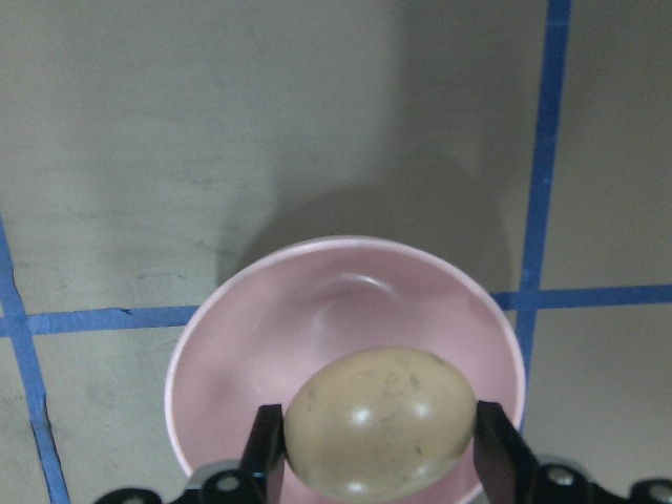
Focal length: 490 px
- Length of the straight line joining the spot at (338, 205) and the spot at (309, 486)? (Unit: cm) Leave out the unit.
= 11.6
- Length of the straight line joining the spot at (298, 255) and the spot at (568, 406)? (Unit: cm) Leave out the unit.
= 17.1
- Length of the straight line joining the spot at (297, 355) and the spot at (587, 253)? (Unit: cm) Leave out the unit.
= 14.2
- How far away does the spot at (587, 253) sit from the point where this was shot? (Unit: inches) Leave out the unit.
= 8.8
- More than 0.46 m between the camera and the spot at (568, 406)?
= no
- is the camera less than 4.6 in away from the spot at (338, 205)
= no
